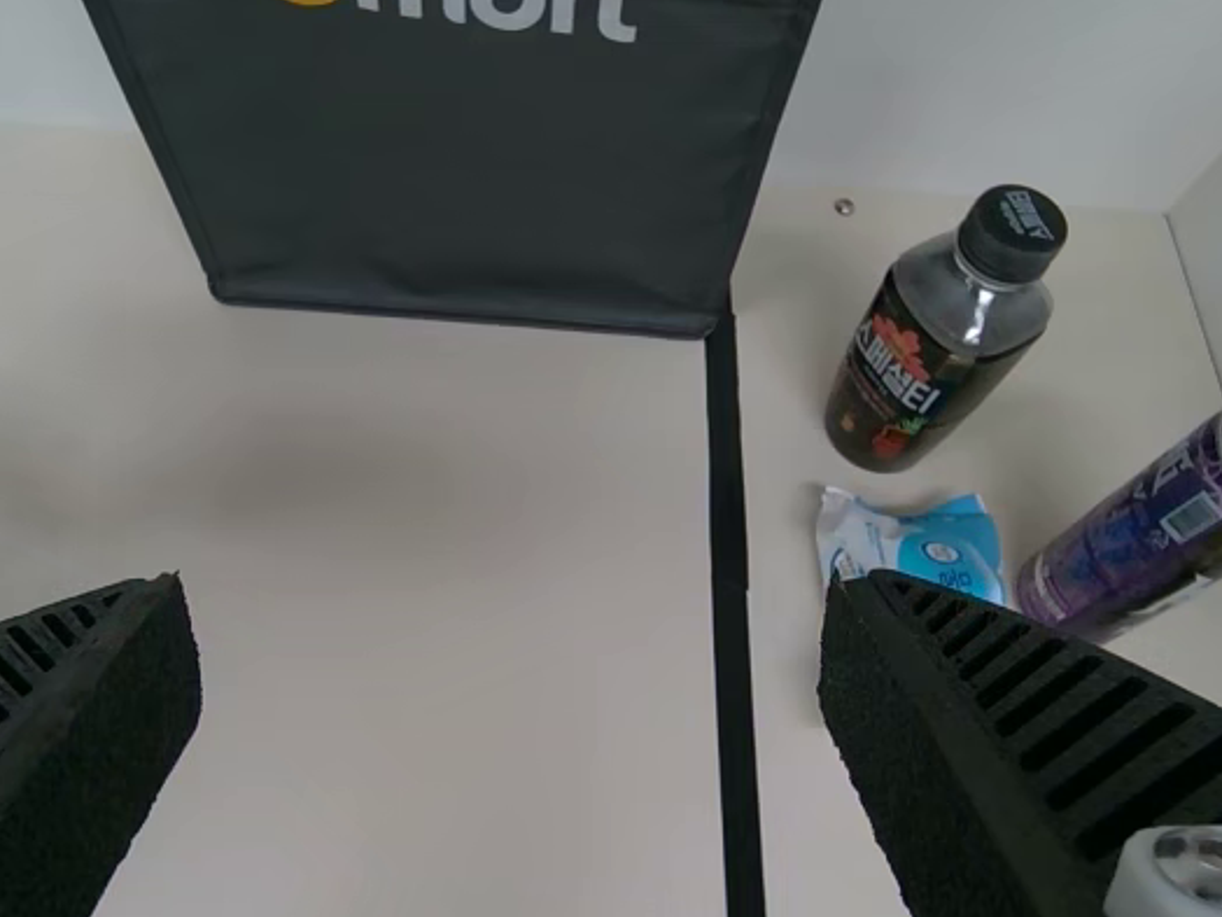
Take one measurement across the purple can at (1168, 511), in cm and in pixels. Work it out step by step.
True size ≈ 5.5 cm
Endpoints: (1146, 469), (1206, 583)
Size in the image = √((1206 - 1146)² + (583 - 469)²) = 129 px
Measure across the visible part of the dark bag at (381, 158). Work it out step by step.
True size ≈ 28.4 cm
Endpoints: (157, 158), (763, 158)
Size in the image = 763 - 157 = 606 px
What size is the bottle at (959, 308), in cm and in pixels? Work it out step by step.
True size ≈ 16.3 cm
Endpoints: (835, 447), (1053, 204)
Size in the image = √((1053 - 835)² + (447 - 204)²) = 326 px
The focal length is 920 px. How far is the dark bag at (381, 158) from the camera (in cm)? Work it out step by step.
Distance = focal length × true size / size in the image = 920 × 28.4 / 606 = 43.1 cm
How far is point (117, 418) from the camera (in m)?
0.484
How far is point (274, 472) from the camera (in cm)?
47.8
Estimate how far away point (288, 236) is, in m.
0.476
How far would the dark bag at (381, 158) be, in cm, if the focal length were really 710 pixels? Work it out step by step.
Distance = focal length × true size / size in the image = 710 × 28.4 / 606 = 33.3 cm
